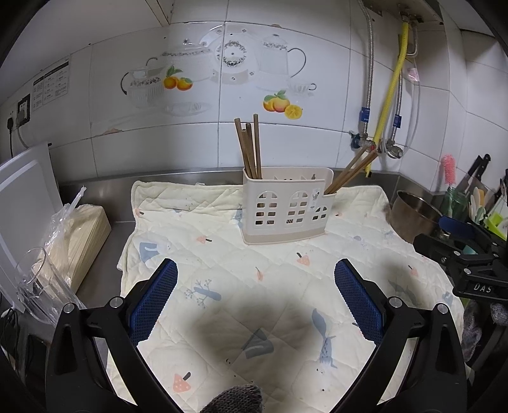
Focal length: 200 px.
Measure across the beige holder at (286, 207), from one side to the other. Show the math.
True span ≈ 15.6 cm
Opposite edges: (288, 167), (288, 241)
Span in pixels = 241 − 167 = 74 px
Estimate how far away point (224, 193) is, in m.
0.441
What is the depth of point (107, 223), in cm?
37.4
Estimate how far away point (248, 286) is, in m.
0.304
